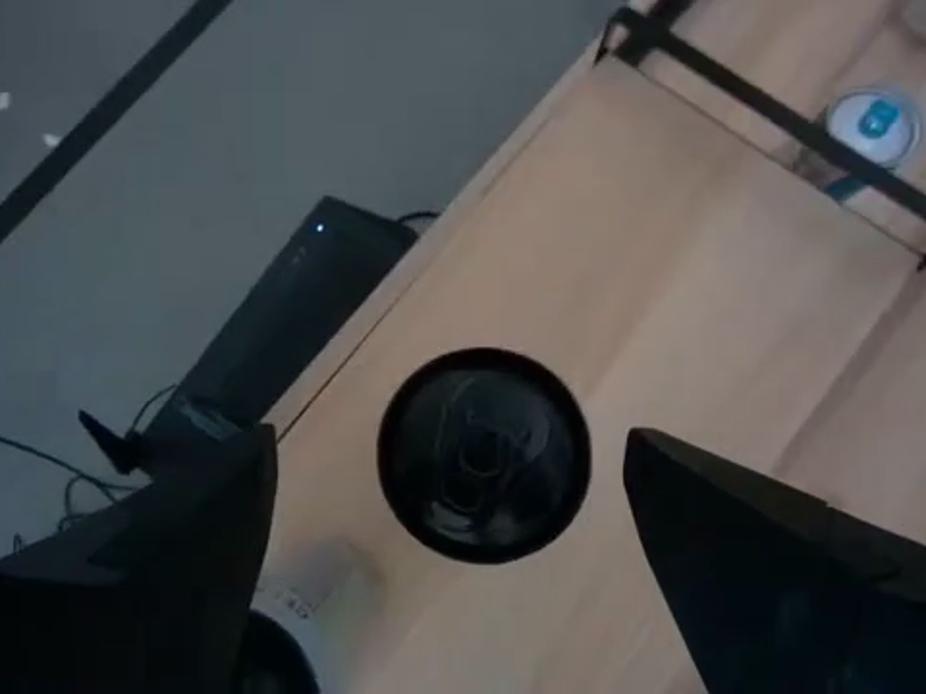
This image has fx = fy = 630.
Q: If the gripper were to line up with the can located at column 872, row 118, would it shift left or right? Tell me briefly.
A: The can located at column 872, row 118? right.
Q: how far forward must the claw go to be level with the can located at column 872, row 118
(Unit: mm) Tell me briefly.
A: That'd be 275 mm.
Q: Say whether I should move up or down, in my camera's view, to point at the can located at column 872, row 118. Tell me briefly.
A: Move the hand up.
